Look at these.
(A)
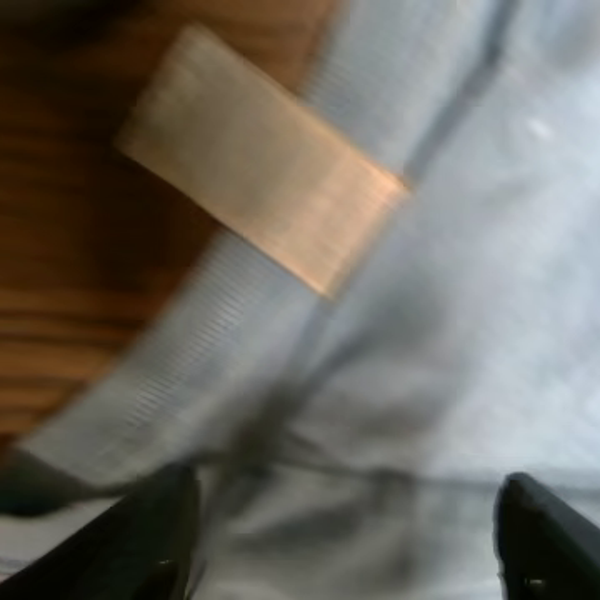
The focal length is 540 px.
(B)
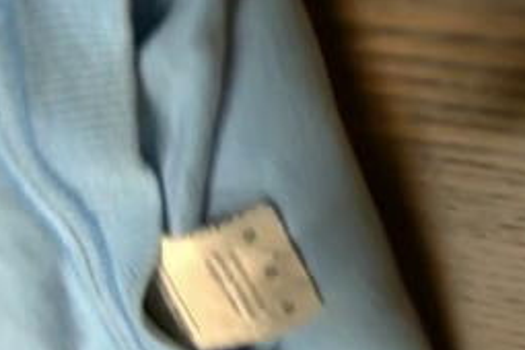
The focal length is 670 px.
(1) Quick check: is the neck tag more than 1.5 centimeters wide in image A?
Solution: Yes.
